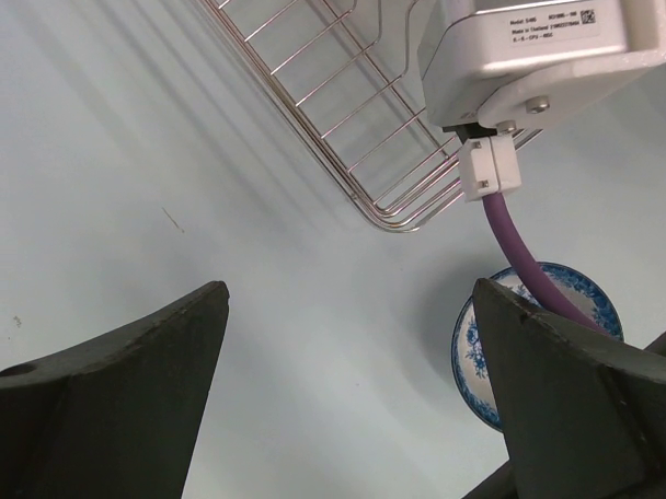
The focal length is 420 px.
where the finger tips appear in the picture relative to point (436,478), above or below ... above
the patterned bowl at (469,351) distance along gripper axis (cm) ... 5.1
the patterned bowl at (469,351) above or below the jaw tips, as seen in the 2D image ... below
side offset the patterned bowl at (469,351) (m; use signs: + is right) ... +0.084
